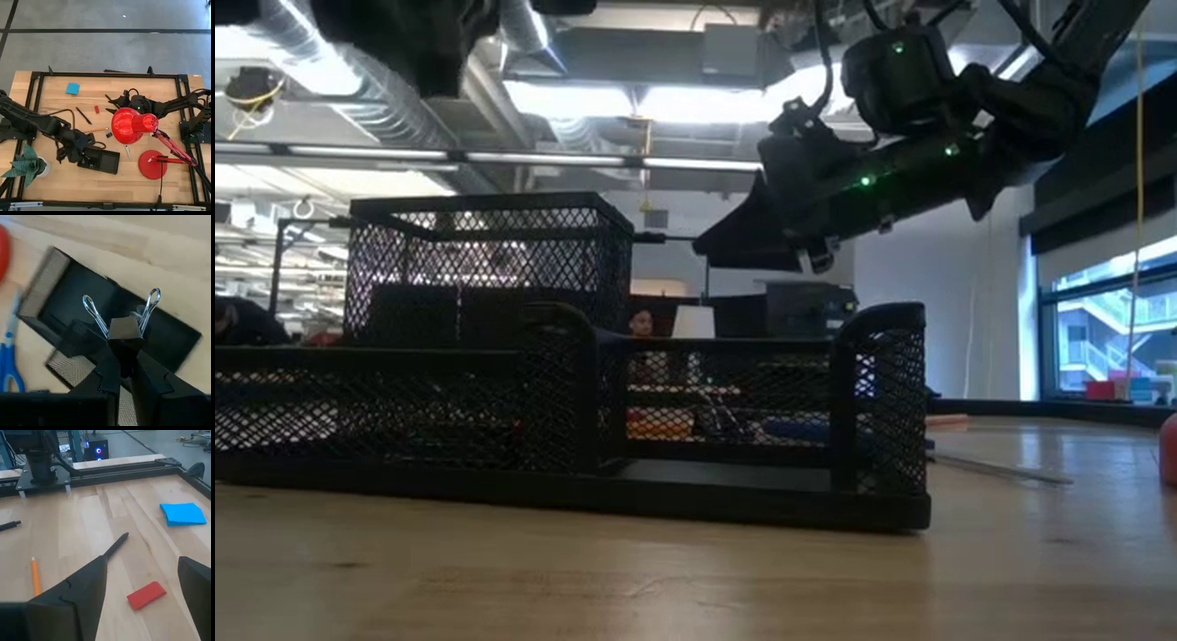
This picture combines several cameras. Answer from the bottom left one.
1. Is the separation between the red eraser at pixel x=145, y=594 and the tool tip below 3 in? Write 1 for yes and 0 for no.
0
